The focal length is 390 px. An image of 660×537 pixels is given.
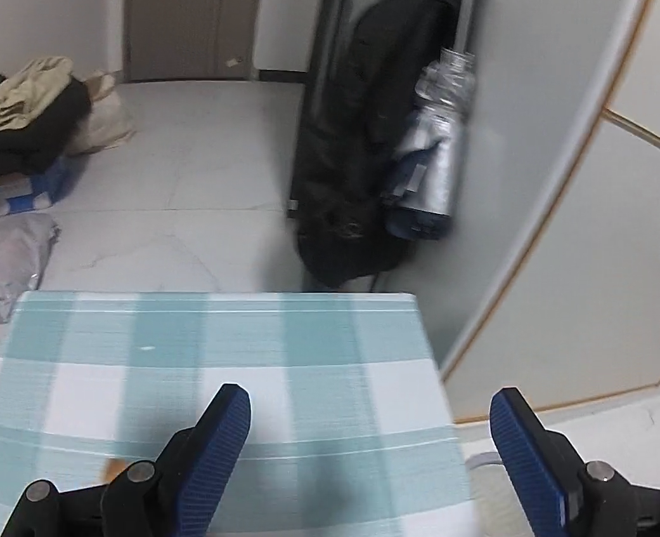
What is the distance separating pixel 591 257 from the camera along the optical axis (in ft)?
1.170

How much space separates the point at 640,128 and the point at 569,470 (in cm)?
33.0

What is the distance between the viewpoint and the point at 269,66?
215.8 cm

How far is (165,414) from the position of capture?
0.920 ft

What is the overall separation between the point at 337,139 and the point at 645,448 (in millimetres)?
1084

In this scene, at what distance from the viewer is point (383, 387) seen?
327mm

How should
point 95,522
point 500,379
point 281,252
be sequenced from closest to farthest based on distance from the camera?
point 95,522 → point 500,379 → point 281,252

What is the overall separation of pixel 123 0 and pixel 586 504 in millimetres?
2638

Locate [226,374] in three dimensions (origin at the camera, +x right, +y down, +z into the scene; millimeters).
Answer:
(-89, 89, 316)

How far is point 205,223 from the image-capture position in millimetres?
1124

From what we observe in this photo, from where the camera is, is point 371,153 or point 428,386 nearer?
point 428,386

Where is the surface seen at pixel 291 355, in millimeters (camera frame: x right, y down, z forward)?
(-35, 76, 339)

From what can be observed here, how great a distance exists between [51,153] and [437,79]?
108.1cm

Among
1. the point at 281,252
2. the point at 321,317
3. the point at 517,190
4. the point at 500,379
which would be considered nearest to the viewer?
the point at 517,190

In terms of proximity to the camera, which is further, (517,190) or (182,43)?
(182,43)

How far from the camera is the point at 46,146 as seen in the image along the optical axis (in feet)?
2.855

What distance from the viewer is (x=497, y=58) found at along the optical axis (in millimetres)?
344

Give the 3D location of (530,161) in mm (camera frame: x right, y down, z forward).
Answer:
(175, -97, 303)

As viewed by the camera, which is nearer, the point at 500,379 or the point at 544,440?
the point at 544,440

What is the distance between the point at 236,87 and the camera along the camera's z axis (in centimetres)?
205.6

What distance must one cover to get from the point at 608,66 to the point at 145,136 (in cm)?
169.4

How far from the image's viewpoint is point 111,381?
0.291 m

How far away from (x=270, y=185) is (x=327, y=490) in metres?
1.172
